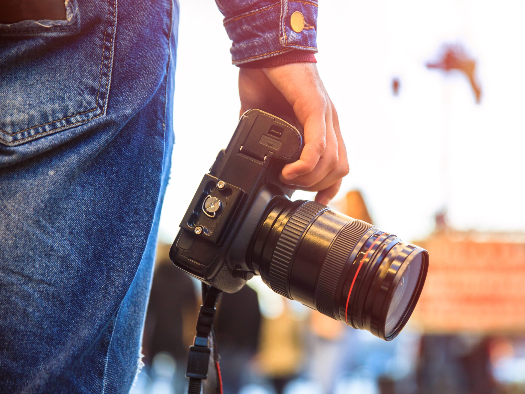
| the dslr camera at [294, 237] breadth (metres) | 0.142 |
| physically larger of the camera lens at [339, 265], the dslr camera at [294, 237] | dslr camera |
| breadth of the camera lens at [339, 265] (metres) | 0.080 |
| the red ring on lens at [358, 272] maximum length (metres) | 0.078 |
| length (the front lens element at [403, 293]) (metres) | 0.073 |
| the front lens element at [403, 293] depth from viewpoint (metres) | 0.511 |
